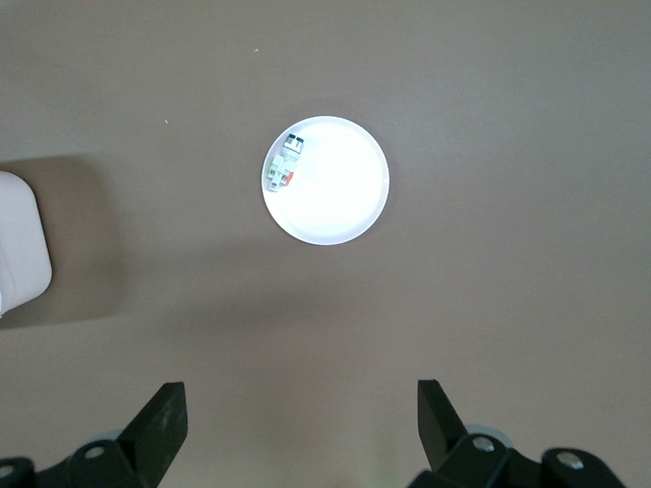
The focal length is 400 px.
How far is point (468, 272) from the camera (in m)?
0.604
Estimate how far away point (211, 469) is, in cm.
66.9
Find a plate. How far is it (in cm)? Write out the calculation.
Pixel: (333, 198)
Edges: (261, 180), (389, 180)
Apparent size = 389 - 261 = 128 px
Physical size ~ 18.5 cm
Distance from the camera = focal length * physical size / apparent size = 400 * 18.5 / 128 = 57.8 cm
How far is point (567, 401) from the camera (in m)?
0.634
